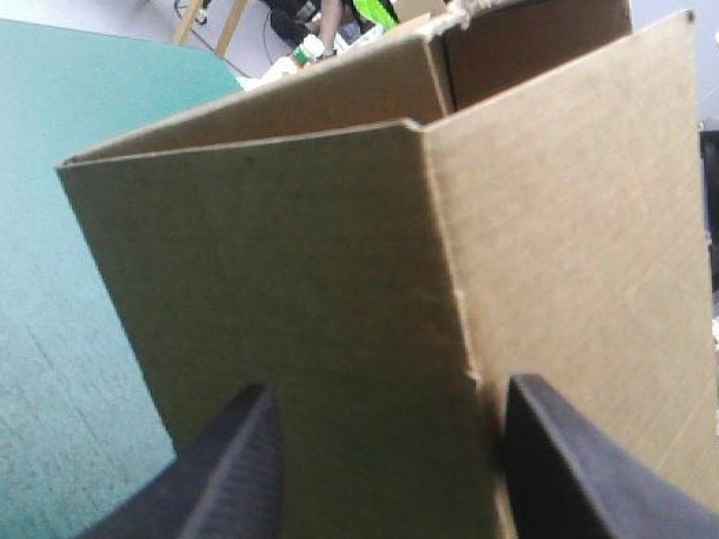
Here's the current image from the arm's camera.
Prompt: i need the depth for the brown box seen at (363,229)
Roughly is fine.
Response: roughly 12 cm

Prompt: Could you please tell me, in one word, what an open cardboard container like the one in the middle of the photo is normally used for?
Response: Storage

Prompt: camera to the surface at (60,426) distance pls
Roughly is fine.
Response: roughly 41 cm

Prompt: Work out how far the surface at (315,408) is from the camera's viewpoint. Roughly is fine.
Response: roughly 15 cm

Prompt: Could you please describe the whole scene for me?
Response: A plain brown cardboard box with its top open is seen close up, with two dark, blurry gripper fingers in front of it. A green surface extends to the left, and some assorted items are partly visible behind the box at the top of the photo.

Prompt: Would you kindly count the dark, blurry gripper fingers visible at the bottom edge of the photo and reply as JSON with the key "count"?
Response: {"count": 2}

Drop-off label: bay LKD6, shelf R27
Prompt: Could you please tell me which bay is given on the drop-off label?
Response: Bay LKD6

